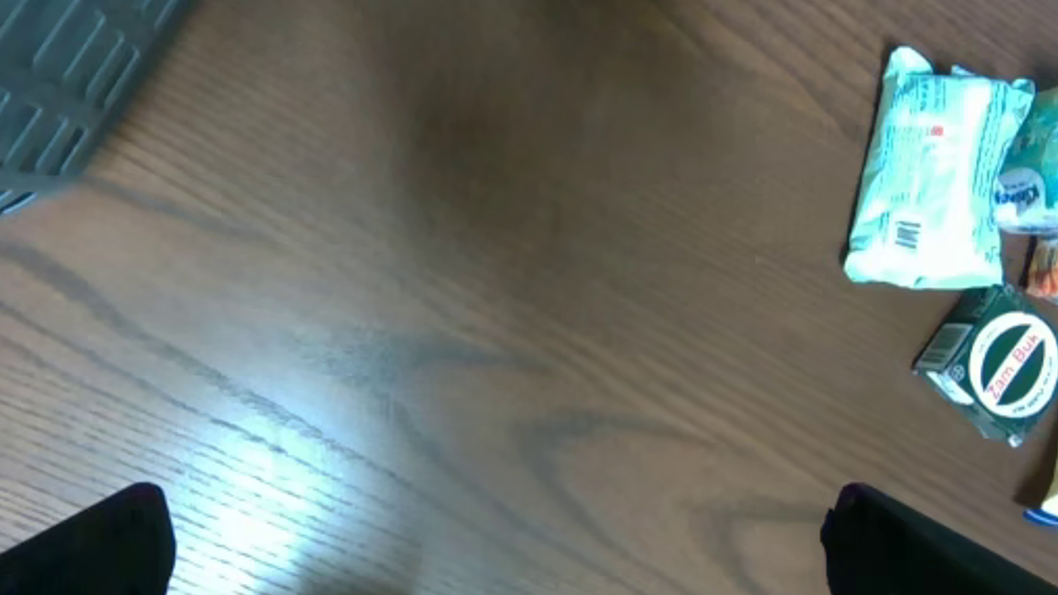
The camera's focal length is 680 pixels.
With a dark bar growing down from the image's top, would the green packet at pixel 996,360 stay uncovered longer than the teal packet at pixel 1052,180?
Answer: yes
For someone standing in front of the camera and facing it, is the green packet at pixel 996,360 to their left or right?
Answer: left
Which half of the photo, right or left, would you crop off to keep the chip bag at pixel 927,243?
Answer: left
